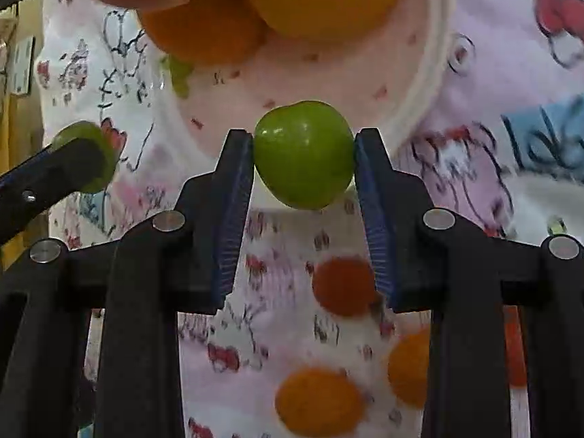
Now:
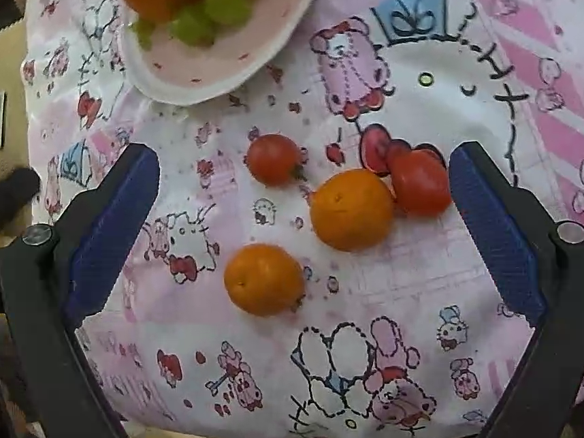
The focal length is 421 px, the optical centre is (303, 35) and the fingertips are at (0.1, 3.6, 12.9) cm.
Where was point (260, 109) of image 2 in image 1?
[333, 213]
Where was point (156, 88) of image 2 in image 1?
[193, 158]
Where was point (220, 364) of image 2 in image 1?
out of view
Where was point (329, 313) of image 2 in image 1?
out of view
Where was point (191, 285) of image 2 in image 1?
[231, 374]
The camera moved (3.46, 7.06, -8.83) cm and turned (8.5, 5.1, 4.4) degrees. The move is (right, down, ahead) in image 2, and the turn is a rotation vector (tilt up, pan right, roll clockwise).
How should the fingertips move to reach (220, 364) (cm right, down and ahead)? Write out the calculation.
Match in image 1: out of view, so can't triangulate
Estimated depth ≈ 21.3 cm
Right of the camera ≈ -5.5 cm
Down from the camera ≈ 22.0 cm
From the fingertips = (right, down, depth) - fingertips = (-5.5, 22.0, 21.3) - (0.1, 3.6, 12.9) = (-5.6, 18.4, 8.4) cm
Between the fingers? no
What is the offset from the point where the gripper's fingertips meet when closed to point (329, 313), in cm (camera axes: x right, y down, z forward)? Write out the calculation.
Match in image 1: out of view, so can't triangulate
Estimated depth ≈ 19.9 cm
Right of the camera ≈ 1.5 cm
Down from the camera ≈ 15.7 cm
From the fingertips = (right, down, depth) - fingertips = (1.5, 15.7, 19.9) - (0.1, 3.6, 12.9) = (1.4, 12.1, 7.0) cm
Between the fingers? no
